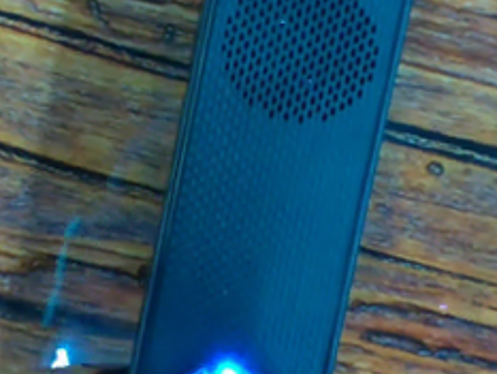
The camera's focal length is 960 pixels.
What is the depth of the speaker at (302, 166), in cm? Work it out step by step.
Actual span ≈ 5.8 cm
Endpoints: (177, 141), (372, 181)
Span in the image = √((372 − 177)² + (181 − 141)²) = 199 px
Distance = focal length × actual span ÷ span in the image = 960 × 5.8 ÷ 199 = 28.0 cm
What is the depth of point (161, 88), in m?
0.332
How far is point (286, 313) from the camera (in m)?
0.284
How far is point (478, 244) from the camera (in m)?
0.341
